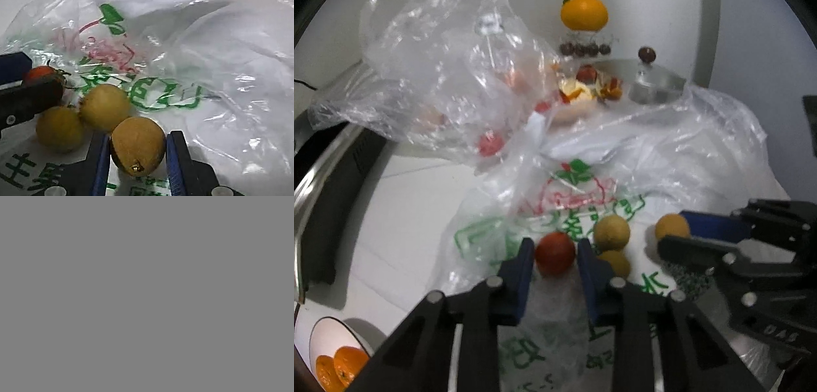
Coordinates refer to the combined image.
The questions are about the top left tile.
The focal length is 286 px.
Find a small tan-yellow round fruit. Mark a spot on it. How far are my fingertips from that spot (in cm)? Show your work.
Where the fingertips would meet: at (138, 143), depth: about 12.9 cm
Small tan-yellow round fruit: at (138, 145), depth: about 11.1 cm
Forward = object depth - fingertip depth = 11.1 - 12.9 = -1.8 cm
Right of the fingertips: about 0.0 cm
Down from the fingertips: about -0.4 cm
Straight-line distance = sqrt(forward^2 + right^2 + down^2) = sqrt((-1.8)^2 + 0.0^2 + (-0.4)^2) = 1.8 cm
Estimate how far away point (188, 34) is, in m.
0.149
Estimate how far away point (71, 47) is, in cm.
18.7
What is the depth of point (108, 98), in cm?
14.7
